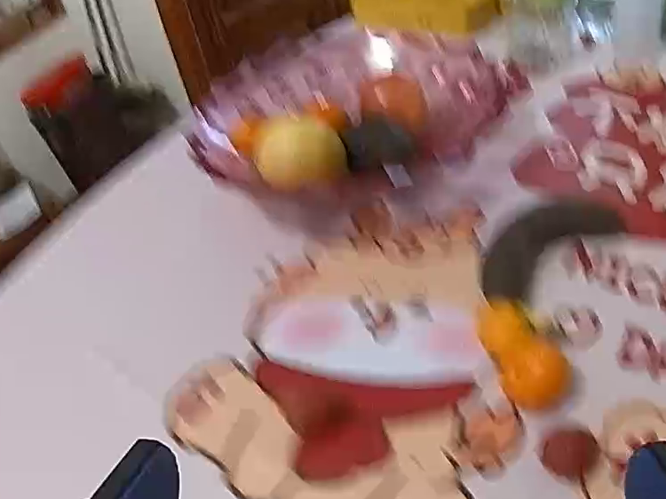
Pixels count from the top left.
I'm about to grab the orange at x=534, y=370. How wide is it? The width of the orange at x=534, y=370 is 3.8 cm.
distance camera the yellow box Along the camera's viewing axis, the yellow box is 62.4 cm out.
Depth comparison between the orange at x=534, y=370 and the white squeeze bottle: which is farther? Ranking the orange at x=534, y=370 and the white squeeze bottle by depth, the farther comes out as the white squeeze bottle.
